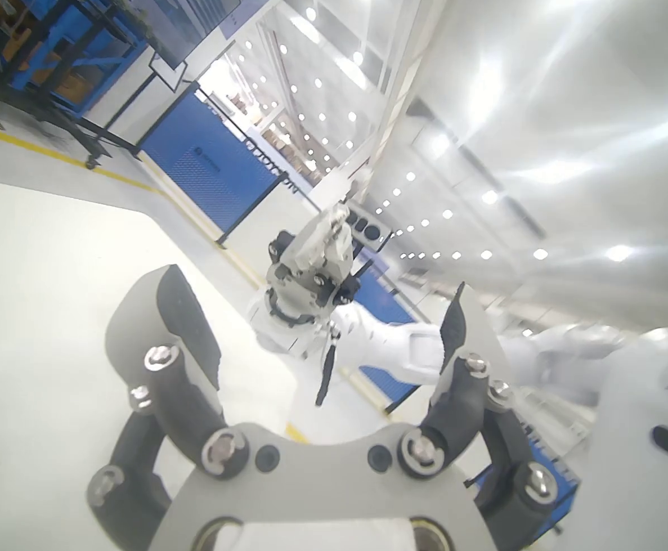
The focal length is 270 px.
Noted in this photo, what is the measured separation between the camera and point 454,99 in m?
3.823

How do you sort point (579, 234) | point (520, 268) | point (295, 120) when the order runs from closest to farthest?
point (579, 234)
point (520, 268)
point (295, 120)

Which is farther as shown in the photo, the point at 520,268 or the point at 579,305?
the point at 520,268

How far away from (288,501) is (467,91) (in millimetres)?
4716

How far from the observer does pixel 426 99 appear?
13.796 feet

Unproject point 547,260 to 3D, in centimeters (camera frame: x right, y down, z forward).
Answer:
(371.3, -25.2, 458.6)

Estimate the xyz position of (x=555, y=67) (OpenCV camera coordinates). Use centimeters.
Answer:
(225.6, -211.2, 253.6)

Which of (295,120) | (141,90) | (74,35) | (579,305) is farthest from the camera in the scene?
(295,120)

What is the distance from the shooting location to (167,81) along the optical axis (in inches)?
93.21

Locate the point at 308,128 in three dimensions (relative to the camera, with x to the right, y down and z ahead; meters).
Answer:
(-0.651, -3.797, 6.832)

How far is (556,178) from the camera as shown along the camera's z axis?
3.435 m

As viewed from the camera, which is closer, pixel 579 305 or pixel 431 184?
pixel 579 305

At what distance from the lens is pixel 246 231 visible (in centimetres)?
324.4

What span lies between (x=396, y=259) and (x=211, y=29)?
5784mm

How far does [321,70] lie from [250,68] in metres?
1.789

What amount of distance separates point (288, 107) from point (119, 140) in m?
4.969

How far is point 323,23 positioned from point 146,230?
18.502ft

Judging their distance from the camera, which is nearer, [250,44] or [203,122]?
[203,122]

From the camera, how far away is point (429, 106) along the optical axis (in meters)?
4.250

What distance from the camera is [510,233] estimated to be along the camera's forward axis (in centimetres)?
486.1

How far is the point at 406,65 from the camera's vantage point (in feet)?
12.485

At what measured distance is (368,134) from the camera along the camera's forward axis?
619.6cm

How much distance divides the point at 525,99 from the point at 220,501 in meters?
4.306
